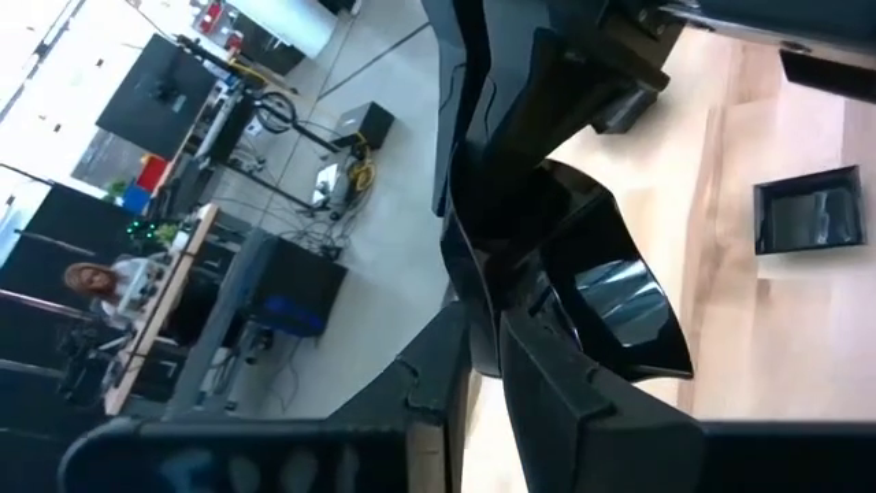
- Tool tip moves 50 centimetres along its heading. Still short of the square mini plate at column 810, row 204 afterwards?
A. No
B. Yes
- A. No
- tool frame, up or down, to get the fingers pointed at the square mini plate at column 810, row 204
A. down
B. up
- A. down
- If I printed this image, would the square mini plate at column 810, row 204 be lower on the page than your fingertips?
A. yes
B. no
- B. no
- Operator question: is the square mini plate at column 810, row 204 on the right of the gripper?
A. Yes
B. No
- A. Yes
